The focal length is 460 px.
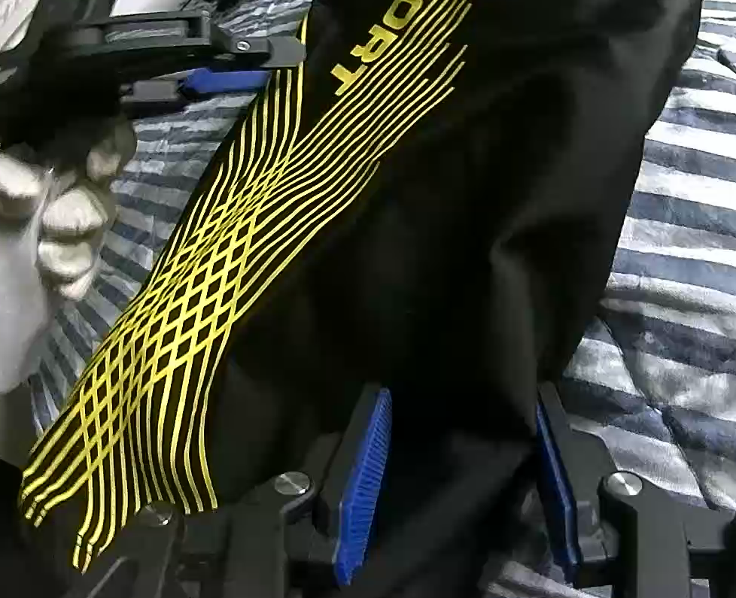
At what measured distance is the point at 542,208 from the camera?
0.348ft

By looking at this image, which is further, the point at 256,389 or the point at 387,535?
the point at 256,389

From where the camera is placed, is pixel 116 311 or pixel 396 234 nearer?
pixel 396 234

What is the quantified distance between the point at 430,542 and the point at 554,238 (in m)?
0.081

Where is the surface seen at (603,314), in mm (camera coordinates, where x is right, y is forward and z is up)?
(62, 111, -5)

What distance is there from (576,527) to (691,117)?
0.136m

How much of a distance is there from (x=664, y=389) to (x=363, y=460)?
7.4 cm

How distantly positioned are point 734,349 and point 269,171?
199mm

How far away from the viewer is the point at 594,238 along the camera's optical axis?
0.107 metres

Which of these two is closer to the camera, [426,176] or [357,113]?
[426,176]

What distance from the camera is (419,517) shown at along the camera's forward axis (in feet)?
0.331

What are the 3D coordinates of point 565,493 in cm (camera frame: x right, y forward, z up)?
(3.4, 7.3, -3.6)

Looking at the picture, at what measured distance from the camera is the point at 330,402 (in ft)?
0.450

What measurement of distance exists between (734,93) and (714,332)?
95mm

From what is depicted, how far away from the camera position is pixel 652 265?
0.109 meters

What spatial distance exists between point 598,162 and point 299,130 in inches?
6.03

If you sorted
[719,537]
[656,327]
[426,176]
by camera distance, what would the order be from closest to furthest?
[719,537], [656,327], [426,176]

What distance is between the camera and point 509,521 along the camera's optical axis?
0.103 m

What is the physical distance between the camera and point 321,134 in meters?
0.206

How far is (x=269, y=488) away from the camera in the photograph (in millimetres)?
80

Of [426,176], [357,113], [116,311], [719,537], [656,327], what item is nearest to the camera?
[719,537]

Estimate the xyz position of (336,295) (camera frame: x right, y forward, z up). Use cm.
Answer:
(-1.0, 14.1, 0.1)

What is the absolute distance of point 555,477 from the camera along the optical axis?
0.256ft
